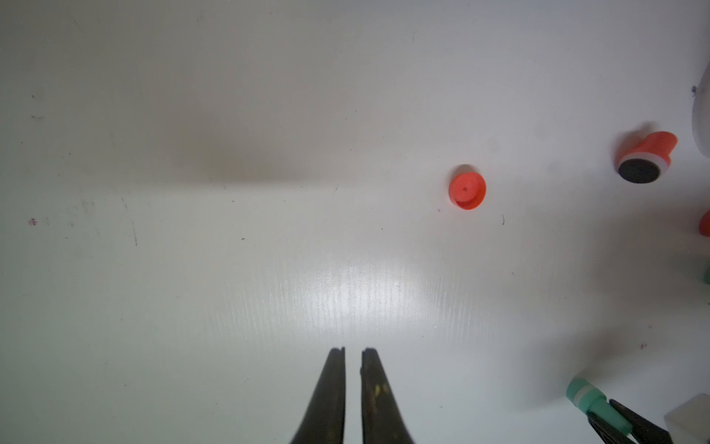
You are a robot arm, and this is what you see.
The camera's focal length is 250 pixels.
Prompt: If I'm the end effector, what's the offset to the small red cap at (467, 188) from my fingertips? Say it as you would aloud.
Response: right nine centimetres, up two centimetres, forward twelve centimetres

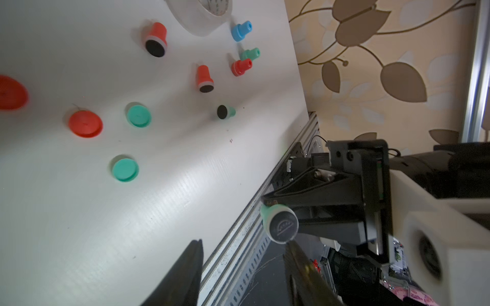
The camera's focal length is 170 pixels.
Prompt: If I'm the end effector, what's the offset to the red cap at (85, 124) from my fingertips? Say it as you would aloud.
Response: left seventeen centimetres, up three centimetres, forward eleven centimetres

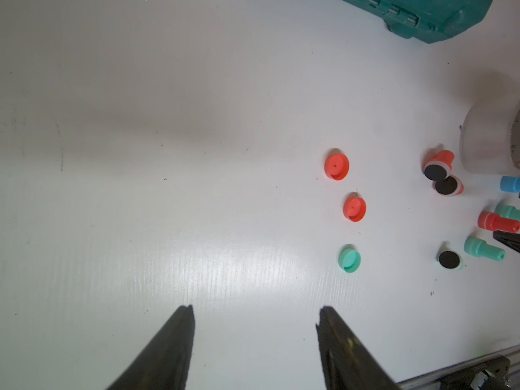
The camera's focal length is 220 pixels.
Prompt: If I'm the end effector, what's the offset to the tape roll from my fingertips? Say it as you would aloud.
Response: right twenty-nine centimetres, up four centimetres, forward twenty centimetres

